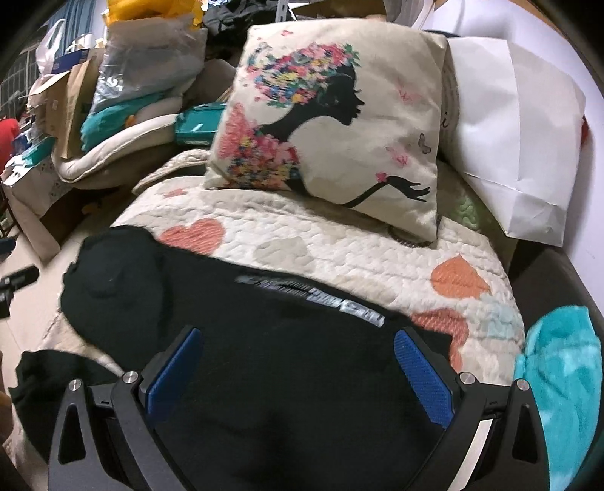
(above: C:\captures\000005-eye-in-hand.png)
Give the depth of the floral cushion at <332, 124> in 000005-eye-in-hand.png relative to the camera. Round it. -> 25 cm
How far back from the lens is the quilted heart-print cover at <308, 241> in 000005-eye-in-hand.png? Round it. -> 29 cm
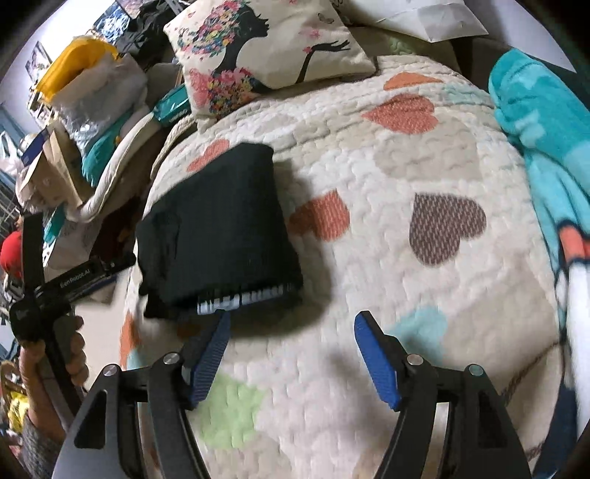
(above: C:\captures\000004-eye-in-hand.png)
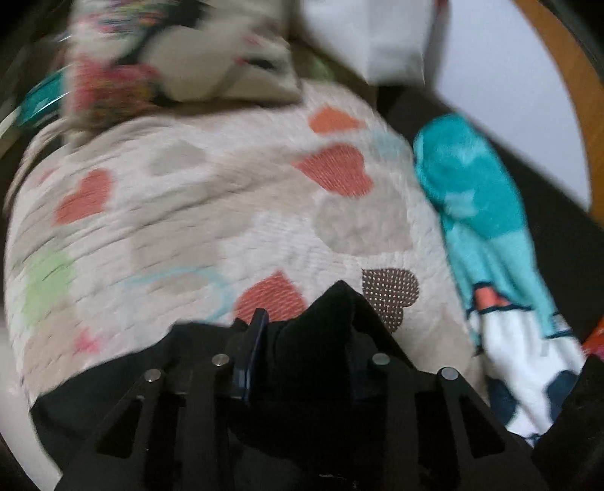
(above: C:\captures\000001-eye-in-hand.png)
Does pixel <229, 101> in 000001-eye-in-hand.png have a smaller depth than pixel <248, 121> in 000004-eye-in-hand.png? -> Yep
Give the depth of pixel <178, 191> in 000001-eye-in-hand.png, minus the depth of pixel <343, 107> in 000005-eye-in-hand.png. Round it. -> -4 cm
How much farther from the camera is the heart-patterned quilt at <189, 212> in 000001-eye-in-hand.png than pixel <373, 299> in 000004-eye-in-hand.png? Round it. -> 4 cm
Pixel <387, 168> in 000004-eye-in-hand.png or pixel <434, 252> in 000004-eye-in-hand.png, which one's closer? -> Pixel <434, 252> in 000004-eye-in-hand.png
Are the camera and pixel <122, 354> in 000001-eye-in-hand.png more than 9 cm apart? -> Yep
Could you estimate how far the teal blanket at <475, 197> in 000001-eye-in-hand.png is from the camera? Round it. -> 22 cm
